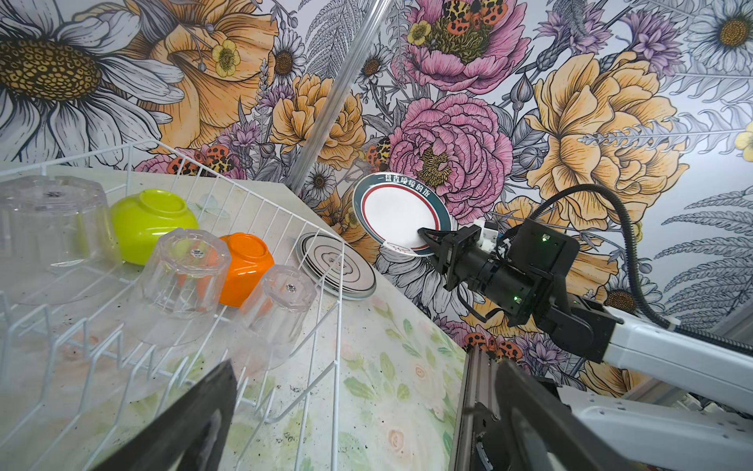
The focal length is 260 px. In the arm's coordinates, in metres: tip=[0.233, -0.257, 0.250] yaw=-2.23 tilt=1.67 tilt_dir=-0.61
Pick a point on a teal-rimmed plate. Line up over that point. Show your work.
Teal-rimmed plate: pixel (402, 214)
Going straight down, the gripper lands: below the picture
Error right in the picture: about 0.104 m
Error up in the picture: about 0.421 m
Picture right, in the arm's axes = (cos(yaw), sin(yaw)) = (cos(-2.23), sin(-2.23)) = (-0.612, -0.790)
Picture up, in the arm's axes = (-sin(yaw), cos(yaw)) = (0.790, -0.612)
Move = error right * picture right + error up * picture up = 0.104 * (-0.612, -0.790) + 0.421 * (0.790, -0.612) = (0.269, -0.340) m
Goal = tip + move = (0.233, -0.257) + (0.269, -0.340) = (0.502, -0.597) m
Distance to move = sqrt(0.269^2 + (-0.340)^2) = 0.434 m
Already lined up (within 0.02 m)? 0.434 >= 0.02, so no
